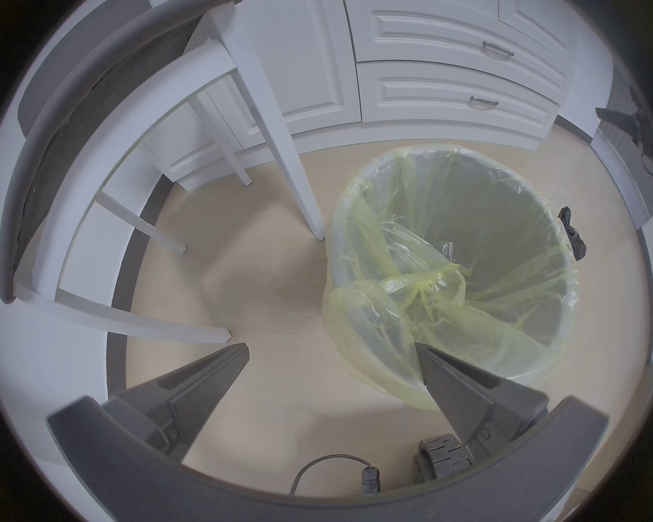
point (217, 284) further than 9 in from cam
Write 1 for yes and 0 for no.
1
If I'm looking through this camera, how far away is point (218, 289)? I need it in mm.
423 mm
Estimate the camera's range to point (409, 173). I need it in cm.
16.3 cm
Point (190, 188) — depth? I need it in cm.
65.5 cm
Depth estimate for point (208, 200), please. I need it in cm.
58.7 cm
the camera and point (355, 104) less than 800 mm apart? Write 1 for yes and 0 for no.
1
